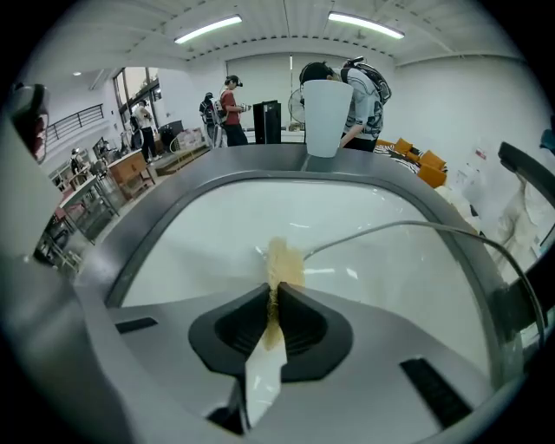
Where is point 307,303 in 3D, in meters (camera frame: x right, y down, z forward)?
(0.018, 0.050, 0.070)

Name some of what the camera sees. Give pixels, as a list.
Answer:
- tan sponge (283, 259)

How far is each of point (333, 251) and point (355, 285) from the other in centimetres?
4.2

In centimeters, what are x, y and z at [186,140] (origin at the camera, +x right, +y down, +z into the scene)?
(-264.0, -232.7, 301.6)

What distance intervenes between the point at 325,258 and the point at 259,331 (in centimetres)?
8.5

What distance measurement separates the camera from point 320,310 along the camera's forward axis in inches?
2.51

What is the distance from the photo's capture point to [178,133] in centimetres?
291.3

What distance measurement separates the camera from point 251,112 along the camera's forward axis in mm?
3057

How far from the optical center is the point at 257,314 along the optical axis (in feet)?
0.253

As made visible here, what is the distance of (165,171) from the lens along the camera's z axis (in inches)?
95.22

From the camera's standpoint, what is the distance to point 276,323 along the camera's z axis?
0.290 ft

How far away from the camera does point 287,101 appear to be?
9.180 ft

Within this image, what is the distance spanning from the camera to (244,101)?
9.307 ft

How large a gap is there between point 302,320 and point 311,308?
0.013 meters

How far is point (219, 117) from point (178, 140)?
8.294 feet
